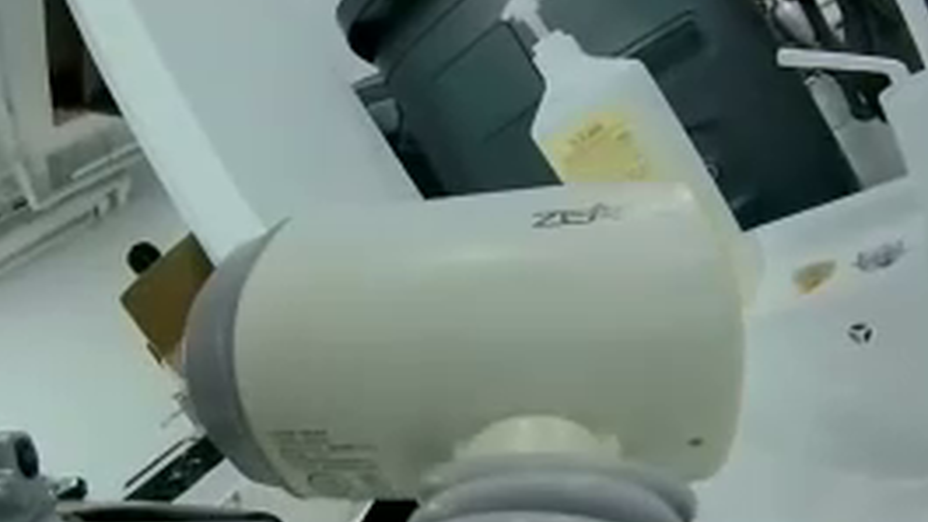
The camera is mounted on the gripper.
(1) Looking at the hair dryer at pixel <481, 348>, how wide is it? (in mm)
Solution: About 51 millimetres, judging by the image.
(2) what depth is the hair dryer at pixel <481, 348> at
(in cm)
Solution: Looks like 10.5 centimetres.
